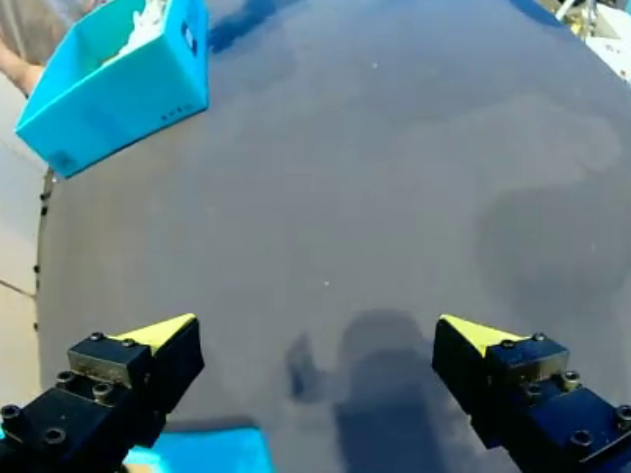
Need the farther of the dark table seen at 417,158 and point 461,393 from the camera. the dark table seen at 417,158
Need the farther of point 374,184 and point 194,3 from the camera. point 194,3
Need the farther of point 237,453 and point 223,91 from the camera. point 223,91
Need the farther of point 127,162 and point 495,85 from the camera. point 127,162
